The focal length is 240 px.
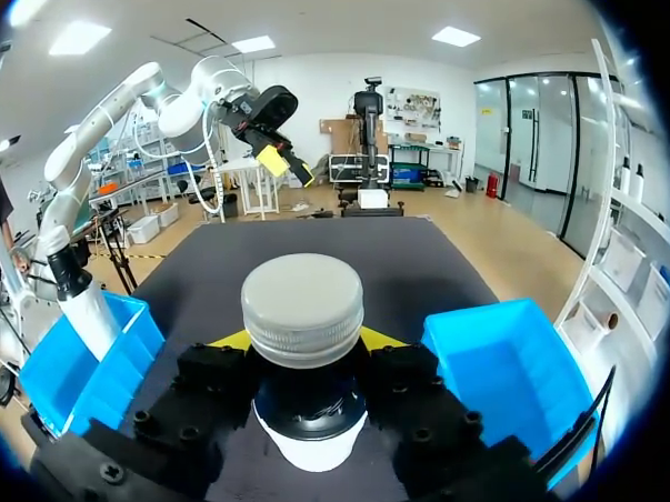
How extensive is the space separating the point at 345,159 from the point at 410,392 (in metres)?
3.800

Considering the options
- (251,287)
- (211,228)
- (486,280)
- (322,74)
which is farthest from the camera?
(322,74)

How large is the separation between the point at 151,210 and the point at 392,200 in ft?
11.570

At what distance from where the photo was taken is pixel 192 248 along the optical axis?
0.501 metres

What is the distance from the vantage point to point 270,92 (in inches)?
11.75

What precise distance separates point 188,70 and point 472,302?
15.595ft

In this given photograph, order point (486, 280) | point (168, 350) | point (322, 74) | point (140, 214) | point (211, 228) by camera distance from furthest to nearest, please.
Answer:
point (322, 74), point (140, 214), point (486, 280), point (211, 228), point (168, 350)

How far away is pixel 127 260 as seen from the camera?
3.270 feet

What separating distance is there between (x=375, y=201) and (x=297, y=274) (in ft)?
8.166

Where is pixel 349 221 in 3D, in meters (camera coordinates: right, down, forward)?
(0.039, -0.079, 0.629)

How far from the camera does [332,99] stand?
3.610 meters

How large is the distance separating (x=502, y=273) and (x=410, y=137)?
10.992 ft

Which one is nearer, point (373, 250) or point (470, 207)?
point (373, 250)

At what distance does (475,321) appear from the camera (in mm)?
227

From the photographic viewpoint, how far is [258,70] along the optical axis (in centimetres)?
320.2

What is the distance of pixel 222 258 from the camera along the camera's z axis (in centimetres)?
46.5

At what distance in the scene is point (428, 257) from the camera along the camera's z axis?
0.465 m

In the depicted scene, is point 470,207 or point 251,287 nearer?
point 251,287

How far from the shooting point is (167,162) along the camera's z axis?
11.646ft

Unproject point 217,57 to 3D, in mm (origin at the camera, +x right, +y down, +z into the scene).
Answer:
(-250, -427, 333)

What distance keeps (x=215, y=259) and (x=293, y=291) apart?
456mm

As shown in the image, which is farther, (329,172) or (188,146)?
(329,172)

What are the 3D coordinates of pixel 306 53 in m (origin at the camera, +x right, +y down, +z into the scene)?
(-0.449, -3.579, 3.128)
